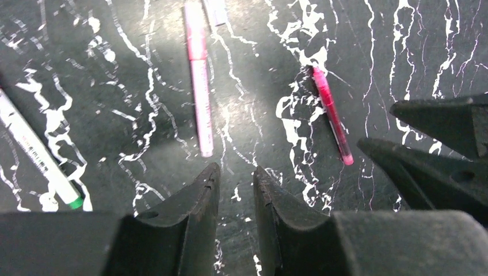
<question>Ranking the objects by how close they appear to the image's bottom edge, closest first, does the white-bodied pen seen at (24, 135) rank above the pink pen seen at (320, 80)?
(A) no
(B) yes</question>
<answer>(B)</answer>
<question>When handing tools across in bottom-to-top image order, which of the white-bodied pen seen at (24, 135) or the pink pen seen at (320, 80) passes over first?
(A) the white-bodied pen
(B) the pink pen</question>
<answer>(A)</answer>
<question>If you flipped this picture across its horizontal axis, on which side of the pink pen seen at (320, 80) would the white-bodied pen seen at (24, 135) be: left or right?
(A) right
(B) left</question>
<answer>(B)</answer>
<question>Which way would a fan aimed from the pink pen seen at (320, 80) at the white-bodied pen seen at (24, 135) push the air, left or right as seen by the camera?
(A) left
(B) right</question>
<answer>(A)</answer>
